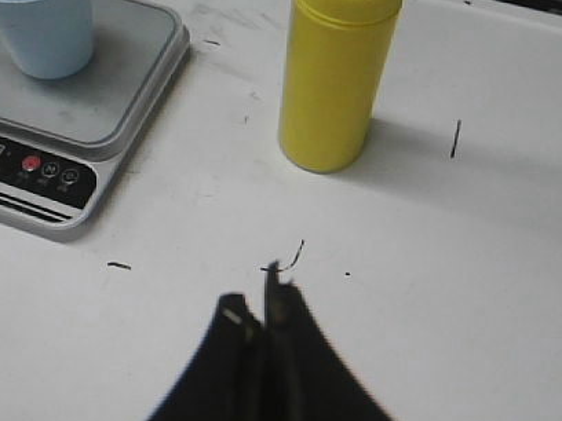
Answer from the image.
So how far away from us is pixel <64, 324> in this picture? That's 41.5 cm.
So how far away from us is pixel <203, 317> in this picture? That's 42.4 cm.
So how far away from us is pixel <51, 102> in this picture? That's 45.7 cm.
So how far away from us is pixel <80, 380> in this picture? That's 39.8 cm.
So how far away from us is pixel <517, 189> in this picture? That's 49.1 cm.
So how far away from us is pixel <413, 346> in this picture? That's 42.4 cm.
